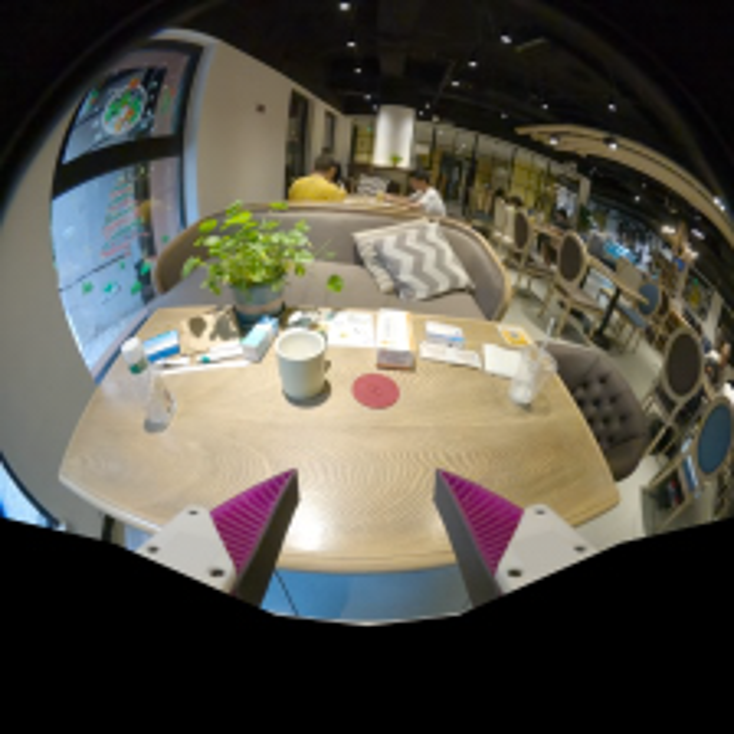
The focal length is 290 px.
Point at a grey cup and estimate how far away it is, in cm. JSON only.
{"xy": [303, 365], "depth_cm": 44.6}
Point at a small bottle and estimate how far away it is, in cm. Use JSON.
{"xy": [152, 394], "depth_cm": 37.4}
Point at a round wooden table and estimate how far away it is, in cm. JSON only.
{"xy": [345, 460], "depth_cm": 41.7}
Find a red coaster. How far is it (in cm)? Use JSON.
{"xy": [375, 391], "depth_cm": 53.7}
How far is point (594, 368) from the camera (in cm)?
82.2
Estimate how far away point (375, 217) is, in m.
1.44
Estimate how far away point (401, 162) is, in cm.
403.8
